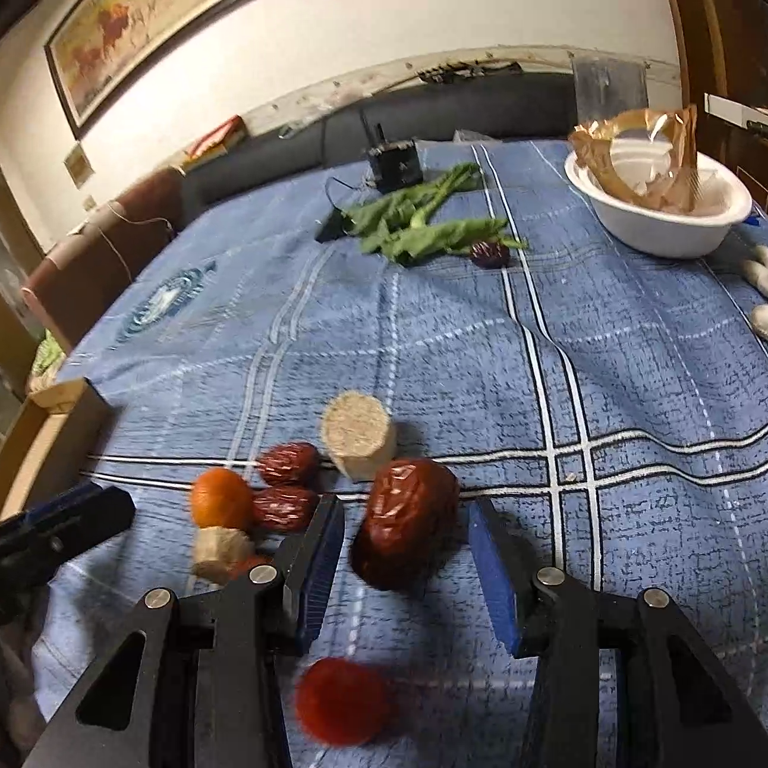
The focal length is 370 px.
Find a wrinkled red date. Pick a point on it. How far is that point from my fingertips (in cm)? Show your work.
Where the fingertips would meet: at (406, 510), depth: about 12.9 cm
Wrinkled red date: at (414, 497), depth: about 10.8 cm
Ahead = object depth - fingertip depth = 10.8 - 12.9 = -2.1 cm
Right of the fingertips: about 0.2 cm
Down from the fingertips: about -1.0 cm
Total distance = sqrt(ahead^2 + right^2 + down^2) = sqrt((-2.1)^2 + 0.2^2 + (-1.0)^2) = 2.3 cm
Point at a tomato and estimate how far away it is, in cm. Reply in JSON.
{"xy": [344, 704], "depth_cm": 7.9}
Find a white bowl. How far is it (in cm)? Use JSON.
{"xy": [661, 234], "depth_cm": 16.7}
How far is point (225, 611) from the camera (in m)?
0.06
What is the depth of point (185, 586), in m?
0.13
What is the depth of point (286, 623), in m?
0.06
